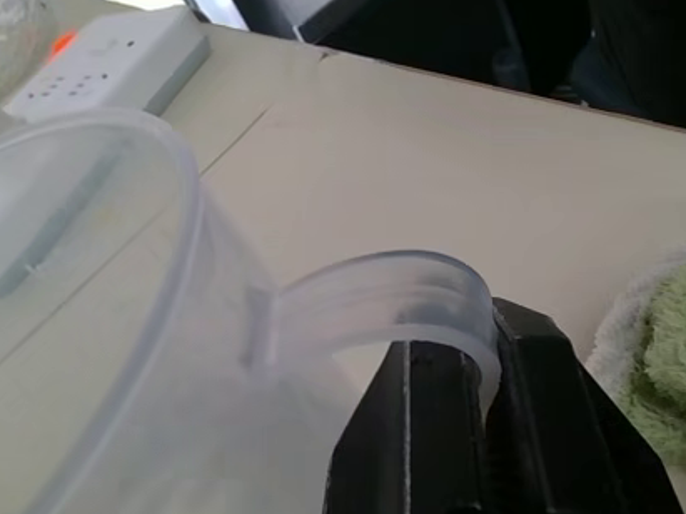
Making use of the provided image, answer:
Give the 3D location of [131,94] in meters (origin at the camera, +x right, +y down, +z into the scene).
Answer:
(-0.112, -0.086, 0.358)

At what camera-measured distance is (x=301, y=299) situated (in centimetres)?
8.7

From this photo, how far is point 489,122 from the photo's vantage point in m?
0.240

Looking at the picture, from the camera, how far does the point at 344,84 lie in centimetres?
29.8

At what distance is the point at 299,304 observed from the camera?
8.7 centimetres

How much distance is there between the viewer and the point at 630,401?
0.440 ft

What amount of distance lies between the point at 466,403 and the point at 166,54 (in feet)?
1.141

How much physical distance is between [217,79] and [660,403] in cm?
28.5

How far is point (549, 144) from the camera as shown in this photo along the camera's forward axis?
0.219m

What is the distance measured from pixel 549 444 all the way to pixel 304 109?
25.2 centimetres

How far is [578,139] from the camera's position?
0.705 feet

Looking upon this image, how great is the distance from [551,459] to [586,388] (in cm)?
1.2

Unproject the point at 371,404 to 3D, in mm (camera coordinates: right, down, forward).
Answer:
(3, 16, 69)

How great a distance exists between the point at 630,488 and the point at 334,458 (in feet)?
0.094

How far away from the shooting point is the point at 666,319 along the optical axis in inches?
4.88

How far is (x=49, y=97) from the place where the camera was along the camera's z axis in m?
0.360

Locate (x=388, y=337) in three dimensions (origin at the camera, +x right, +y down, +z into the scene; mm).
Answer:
(5, 9, 77)

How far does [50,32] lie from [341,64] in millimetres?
248
